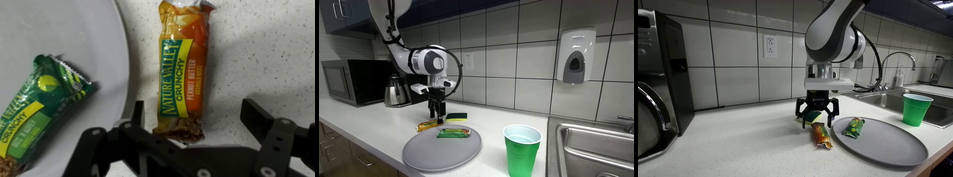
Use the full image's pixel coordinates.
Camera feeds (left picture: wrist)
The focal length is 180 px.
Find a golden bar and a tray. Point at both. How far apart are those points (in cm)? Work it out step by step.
Golden bar: pixel (183, 73), depth: about 14.9 cm
Tray: pixel (103, 44), depth: about 16.2 cm
Gap in the image plane: about 7.6 cm
Depth gap = 16.2 - 14.9 = 1.3 cm
Distance = sqrt(gap in the image plane^2 + depth gap^2) = sqrt(7.6^2 + 1.3^2) = 7.7 cm
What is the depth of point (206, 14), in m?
0.14
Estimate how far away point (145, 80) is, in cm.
17.6
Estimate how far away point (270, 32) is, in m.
0.17
